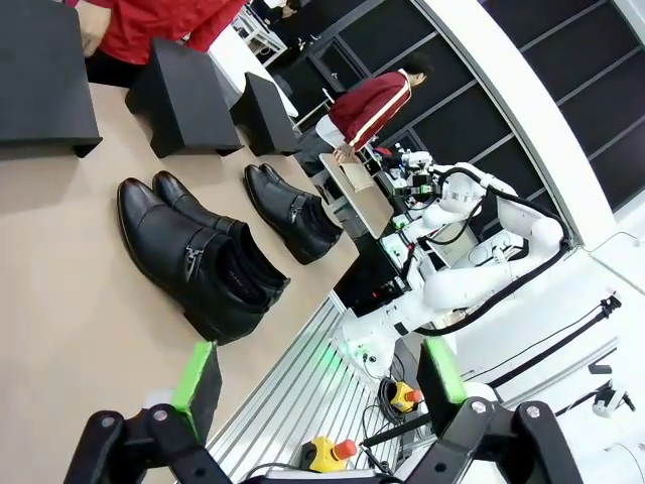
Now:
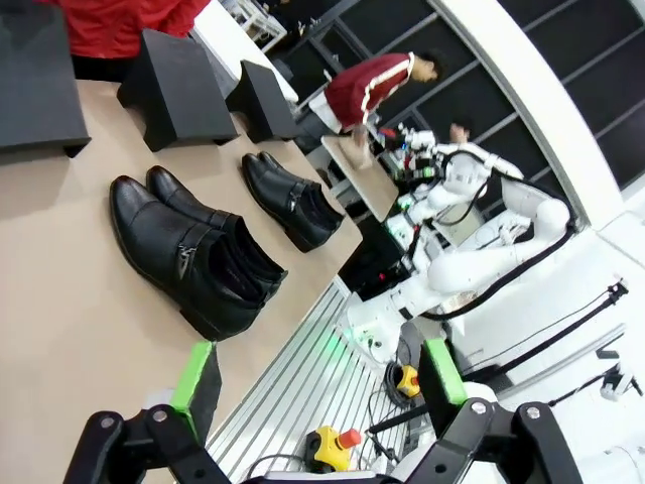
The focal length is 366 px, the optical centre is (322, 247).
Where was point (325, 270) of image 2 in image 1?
[323, 283]
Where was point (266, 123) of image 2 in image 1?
[268, 136]
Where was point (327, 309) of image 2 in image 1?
[322, 322]
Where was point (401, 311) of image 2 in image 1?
[396, 326]
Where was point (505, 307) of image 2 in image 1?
[497, 326]
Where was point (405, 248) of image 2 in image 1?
[399, 266]
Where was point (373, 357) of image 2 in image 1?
[367, 372]
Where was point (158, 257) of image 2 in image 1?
[165, 259]
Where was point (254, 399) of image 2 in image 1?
[251, 407]
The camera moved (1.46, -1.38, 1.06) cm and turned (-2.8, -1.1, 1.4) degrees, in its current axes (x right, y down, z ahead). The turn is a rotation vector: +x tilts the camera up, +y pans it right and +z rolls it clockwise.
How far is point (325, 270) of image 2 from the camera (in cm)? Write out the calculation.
Same point in image 1: (323, 283)
Lens distortion: small
With the camera's turn undone = (323, 283) rotated by (2.8, 1.1, -1.4) degrees = (331, 265)
Parallax in x = 331 - 325 = 6 px, too small to triangulate
Depth: about 86.7 cm
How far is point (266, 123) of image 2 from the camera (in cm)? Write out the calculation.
Same point in image 1: (268, 136)
Lens distortion: small
With the camera's turn undone = (268, 136) rotated by (2.8, 1.1, -1.4) degrees = (271, 118)
Parallax in x = 271 - 266 = 5 px, too small to triangulate
Depth: about 92.2 cm
